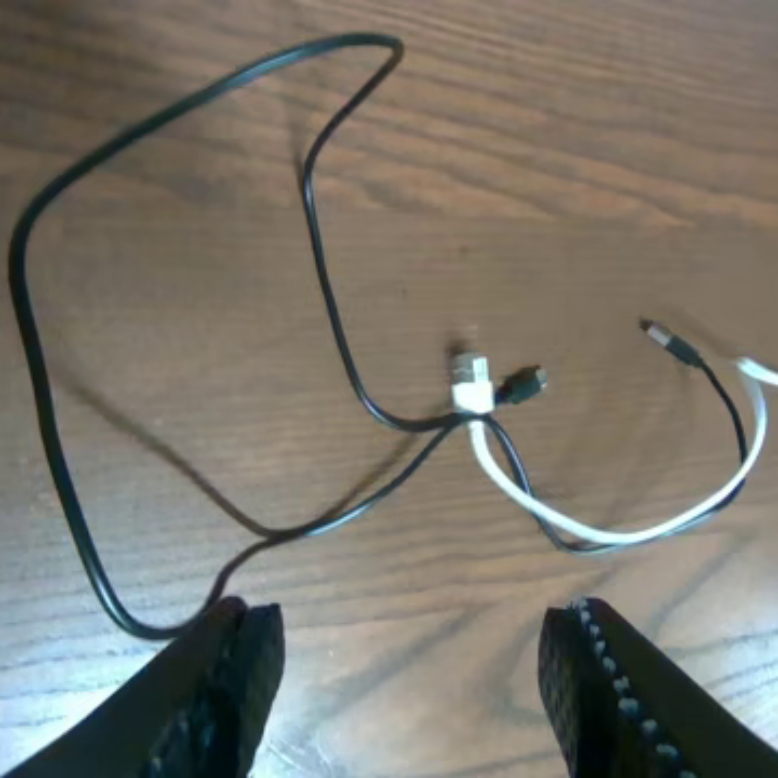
Q1. How far away is the small plug at pixel (x=664, y=338) from the hand's fingertips? Roughly is fine.
A1. 33 cm

